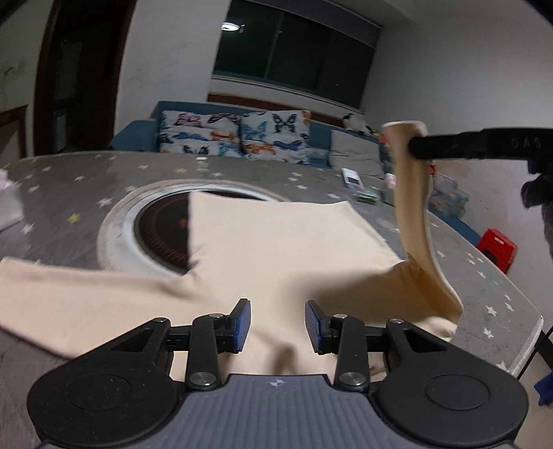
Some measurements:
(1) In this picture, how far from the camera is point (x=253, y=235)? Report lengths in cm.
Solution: 32.6 centimeters.
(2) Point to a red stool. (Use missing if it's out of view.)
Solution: (x=497, y=247)
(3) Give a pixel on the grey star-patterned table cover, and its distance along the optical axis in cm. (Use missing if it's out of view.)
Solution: (x=86, y=179), 36.4 centimeters
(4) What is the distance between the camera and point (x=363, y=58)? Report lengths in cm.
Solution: 262.8 centimeters.
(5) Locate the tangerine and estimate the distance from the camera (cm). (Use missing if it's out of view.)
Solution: missing
